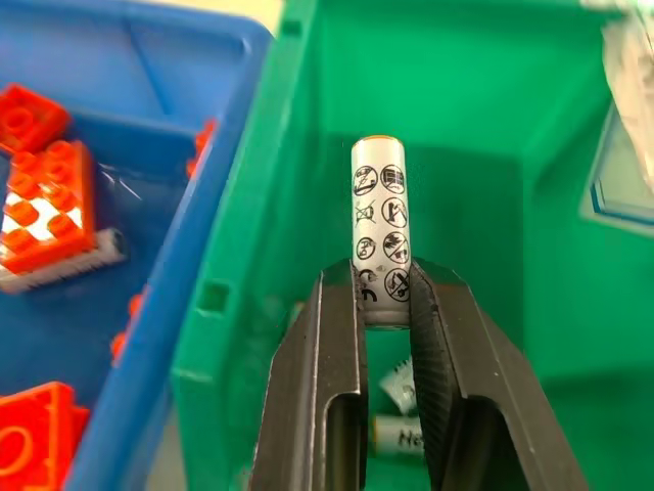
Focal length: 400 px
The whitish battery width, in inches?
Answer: 0.5 inches
